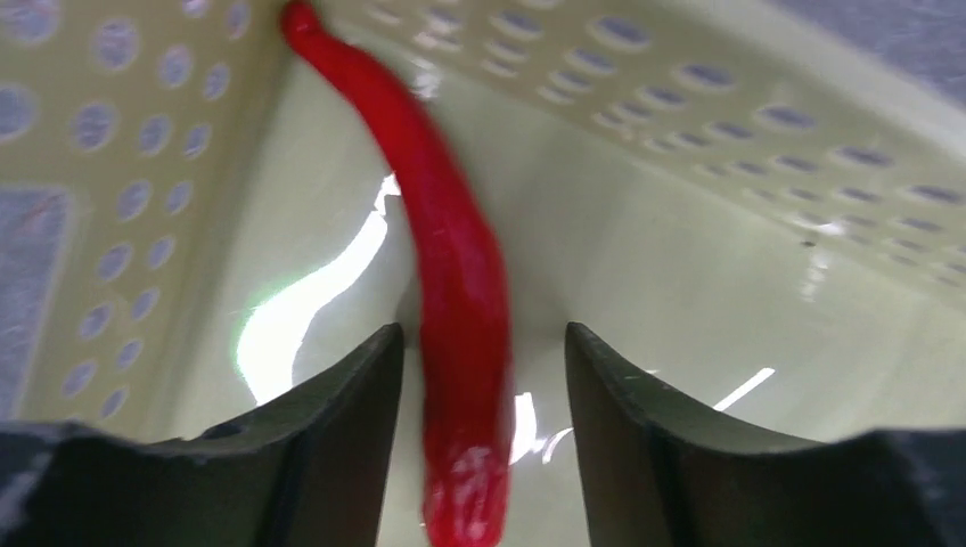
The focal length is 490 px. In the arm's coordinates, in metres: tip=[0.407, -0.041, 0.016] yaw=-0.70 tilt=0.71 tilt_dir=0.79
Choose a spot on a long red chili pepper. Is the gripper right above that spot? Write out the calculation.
Long red chili pepper: at (464, 331)
Going straight down, the gripper lands at: (484, 336)
Error right in the picture ≈ -0.007 m
Error up in the picture ≈ 0.007 m
Picture right, in the arm's axes = (cos(yaw), sin(yaw)) = (cos(-0.70), sin(-0.70)) = (0.765, -0.644)
Picture up, in the arm's axes = (-sin(yaw), cos(yaw)) = (0.644, 0.765)
Move = error right * picture right + error up * picture up = -0.007 * (0.765, -0.644) + 0.007 * (0.644, 0.765) = (-0.001, 0.010) m
New position = tip + move = (0.407, -0.041) + (-0.001, 0.010) = (0.406, -0.031) m
Length of the move = sqrt((-0.001)^2 + 0.010^2) = 0.010 m
Lined up (within 0.02 m)? 0.010 < 0.02, so yes
